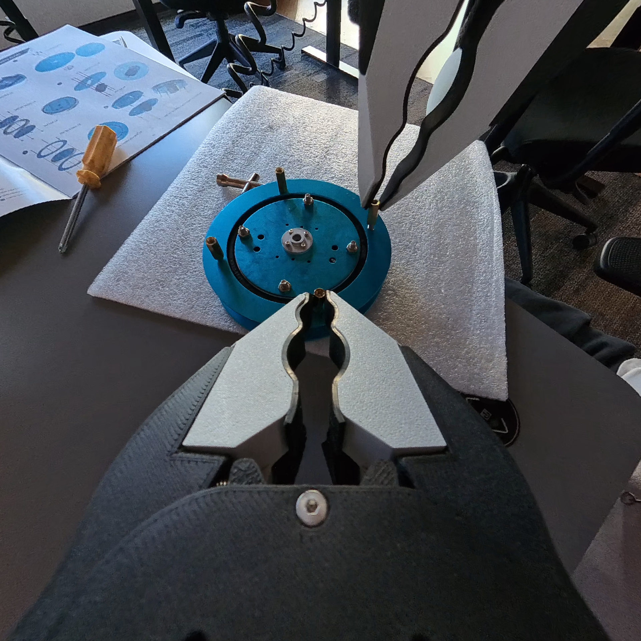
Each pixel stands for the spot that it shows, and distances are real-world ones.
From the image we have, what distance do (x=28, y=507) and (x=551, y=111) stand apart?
1143 mm

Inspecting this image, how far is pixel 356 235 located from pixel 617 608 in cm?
22.2

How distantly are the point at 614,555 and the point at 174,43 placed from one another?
3102 mm

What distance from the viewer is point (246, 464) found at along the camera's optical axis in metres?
0.060

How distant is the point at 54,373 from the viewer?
17.0cm

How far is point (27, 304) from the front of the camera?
0.194 meters

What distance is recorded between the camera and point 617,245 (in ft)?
1.046

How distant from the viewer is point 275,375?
0.084m

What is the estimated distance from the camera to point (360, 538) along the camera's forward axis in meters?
0.046

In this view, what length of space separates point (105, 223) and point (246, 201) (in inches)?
5.32

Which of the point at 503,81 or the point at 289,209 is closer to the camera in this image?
the point at 503,81

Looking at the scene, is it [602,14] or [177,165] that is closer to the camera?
[602,14]

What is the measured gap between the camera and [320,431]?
150 millimetres

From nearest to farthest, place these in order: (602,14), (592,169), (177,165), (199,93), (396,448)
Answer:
(396,448) < (602,14) < (177,165) < (199,93) < (592,169)

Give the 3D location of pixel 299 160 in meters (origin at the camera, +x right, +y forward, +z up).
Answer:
(-0.019, 0.252, 0.150)

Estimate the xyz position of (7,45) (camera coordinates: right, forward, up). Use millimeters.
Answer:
(-2182, 1877, 1917)

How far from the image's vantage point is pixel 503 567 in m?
0.043

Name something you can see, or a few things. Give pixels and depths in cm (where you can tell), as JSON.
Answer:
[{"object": "dark grey table", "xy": [69, 364], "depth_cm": 17.3}, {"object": "thin black ring", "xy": [231, 256]}, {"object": "round blue disc", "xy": [376, 263], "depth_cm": 17.0}, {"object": "small metal cross wrench", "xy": [242, 182], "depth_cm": 22.9}, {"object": "printed sheet", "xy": [52, 86], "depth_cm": 31.7}, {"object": "silver hub", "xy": [296, 240], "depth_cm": 17.6}]
